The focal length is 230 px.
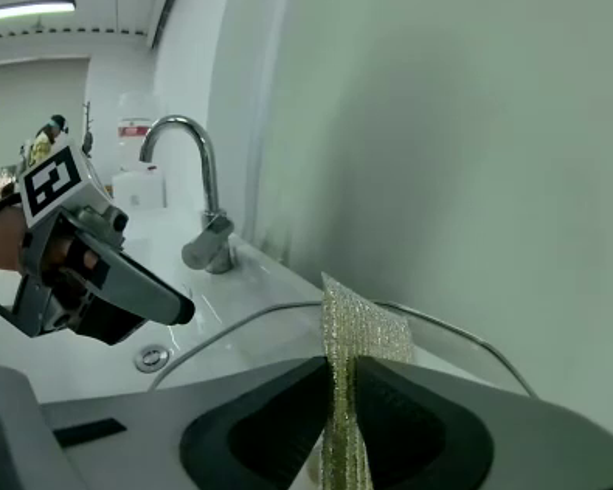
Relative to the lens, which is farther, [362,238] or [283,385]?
[362,238]

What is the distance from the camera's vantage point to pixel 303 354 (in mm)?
251

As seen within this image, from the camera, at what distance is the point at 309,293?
30.1 cm

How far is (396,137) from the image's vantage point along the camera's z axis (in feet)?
1.051

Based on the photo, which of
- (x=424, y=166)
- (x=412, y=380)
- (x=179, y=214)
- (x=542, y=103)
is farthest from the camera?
(x=179, y=214)

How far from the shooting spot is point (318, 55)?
1.401 feet

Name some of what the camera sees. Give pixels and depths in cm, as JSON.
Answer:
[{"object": "drain", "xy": [152, 355], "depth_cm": 38.0}]

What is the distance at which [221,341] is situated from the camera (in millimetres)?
277

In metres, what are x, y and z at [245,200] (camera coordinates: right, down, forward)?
(-0.179, -0.129, 0.682)

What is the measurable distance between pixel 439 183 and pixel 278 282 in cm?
26.7

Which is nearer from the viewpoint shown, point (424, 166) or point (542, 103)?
point (542, 103)

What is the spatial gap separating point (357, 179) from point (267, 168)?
1.018 ft

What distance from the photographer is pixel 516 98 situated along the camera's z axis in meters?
0.182

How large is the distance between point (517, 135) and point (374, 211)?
232mm

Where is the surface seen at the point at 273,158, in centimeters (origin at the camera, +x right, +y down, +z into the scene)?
(-8.7, -22.1, 58.7)

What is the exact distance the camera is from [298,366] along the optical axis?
9.6 centimetres

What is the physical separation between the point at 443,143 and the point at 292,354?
12.94 inches

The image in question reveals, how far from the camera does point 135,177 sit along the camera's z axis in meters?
1.303
